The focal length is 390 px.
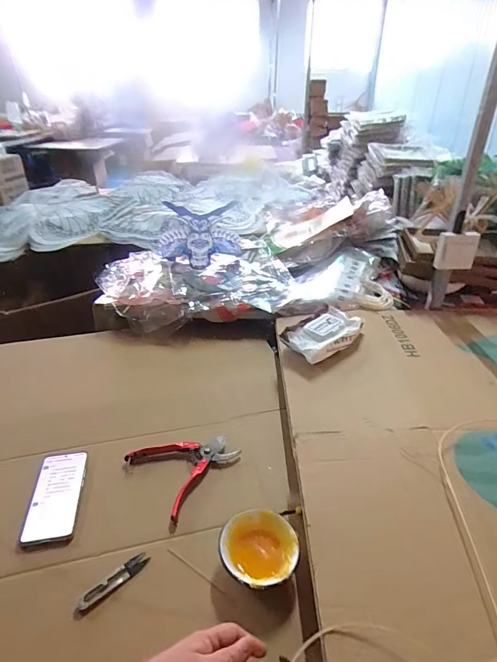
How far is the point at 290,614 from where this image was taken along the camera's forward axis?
503 millimetres

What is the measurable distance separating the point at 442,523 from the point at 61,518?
0.566 m

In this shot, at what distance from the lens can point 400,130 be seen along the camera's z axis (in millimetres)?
2003

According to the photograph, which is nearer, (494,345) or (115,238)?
(494,345)

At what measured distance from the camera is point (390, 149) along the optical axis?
170.8 centimetres

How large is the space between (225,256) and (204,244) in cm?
8.0

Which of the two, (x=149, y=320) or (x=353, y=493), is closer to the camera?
(x=353, y=493)

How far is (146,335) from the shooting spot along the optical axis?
1.088 meters

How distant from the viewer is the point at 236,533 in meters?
0.572

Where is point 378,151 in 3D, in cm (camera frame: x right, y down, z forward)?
(57.3, -79.3, 171.2)

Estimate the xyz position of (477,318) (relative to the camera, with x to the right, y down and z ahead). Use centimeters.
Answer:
(65.1, -3.4, 110.5)

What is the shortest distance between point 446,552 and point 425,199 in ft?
3.621

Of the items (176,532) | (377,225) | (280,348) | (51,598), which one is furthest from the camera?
(377,225)

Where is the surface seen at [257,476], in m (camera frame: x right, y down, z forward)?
(0.017, 0.267, 0.712)

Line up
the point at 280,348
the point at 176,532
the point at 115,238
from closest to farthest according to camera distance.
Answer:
1. the point at 176,532
2. the point at 280,348
3. the point at 115,238

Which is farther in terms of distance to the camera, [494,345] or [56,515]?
[494,345]

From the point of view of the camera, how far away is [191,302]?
1.065 meters

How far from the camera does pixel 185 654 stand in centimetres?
38.2

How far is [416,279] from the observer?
1159 mm

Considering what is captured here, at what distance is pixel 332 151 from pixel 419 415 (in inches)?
85.63

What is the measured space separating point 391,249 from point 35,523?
1158 millimetres

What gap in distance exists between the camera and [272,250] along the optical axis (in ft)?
4.551

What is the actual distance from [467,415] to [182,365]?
0.644 metres
